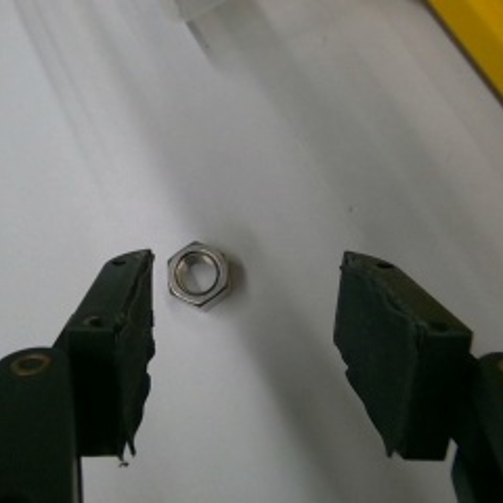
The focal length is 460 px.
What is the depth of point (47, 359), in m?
0.069
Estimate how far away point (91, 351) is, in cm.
7.1
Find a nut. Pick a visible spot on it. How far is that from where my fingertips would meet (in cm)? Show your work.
Where the fingertips would meet: at (236, 286), depth ≈ 11.2 cm
Nut: at (200, 296), depth ≈ 15.5 cm
Forward = object depth - fingertip depth = 15.5 - 11.2 = 4.3 cm
Right of the fingertips ≈ -0.9 cm
Down from the fingertips ≈ 0.7 cm
Distance = √(forward² + right² + down²) = √(4.3² + (-0.9)² + 0.7²) = 4.4 cm
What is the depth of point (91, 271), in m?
0.172
